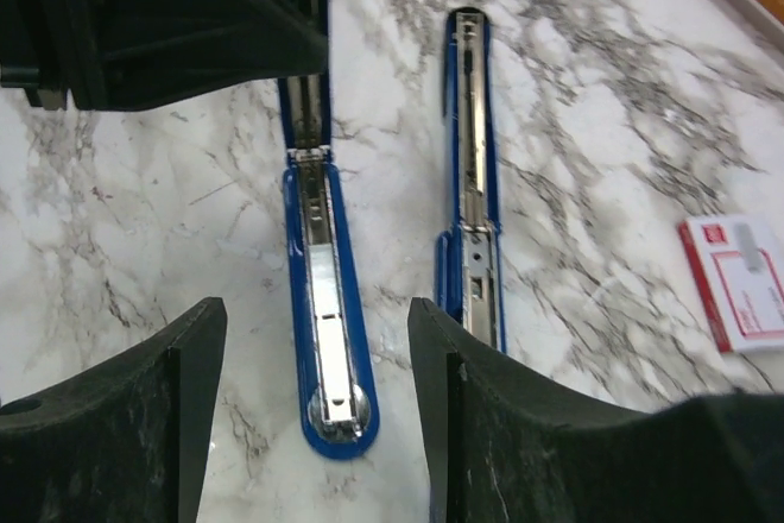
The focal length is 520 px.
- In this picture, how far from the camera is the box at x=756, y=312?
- Close to 242mm.
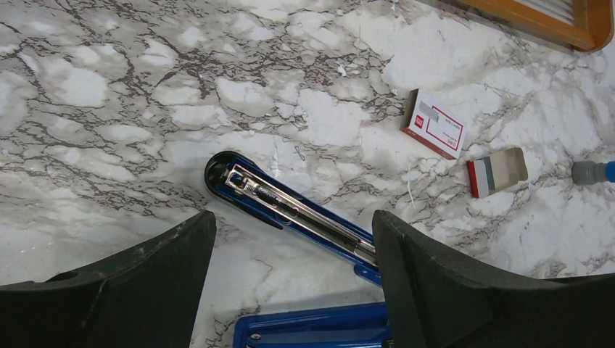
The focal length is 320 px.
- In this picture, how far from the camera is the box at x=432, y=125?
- Close to 279mm.
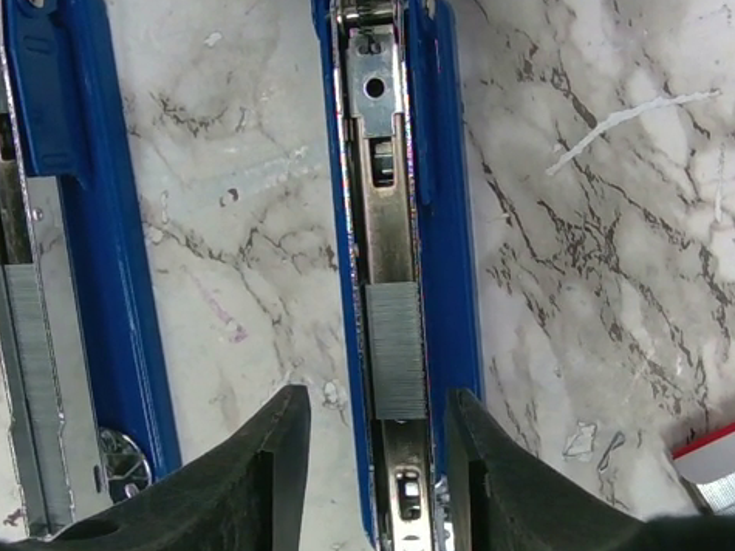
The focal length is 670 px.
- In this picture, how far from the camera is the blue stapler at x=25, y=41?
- Close to 154mm.
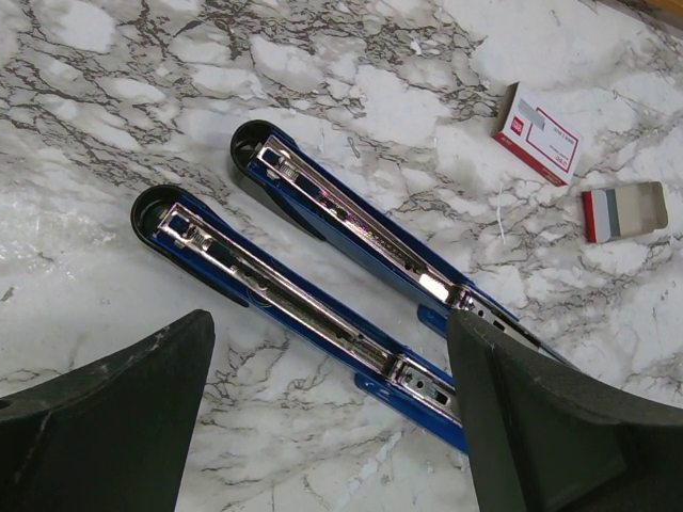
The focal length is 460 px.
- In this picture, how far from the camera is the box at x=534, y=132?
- Close to 301mm.
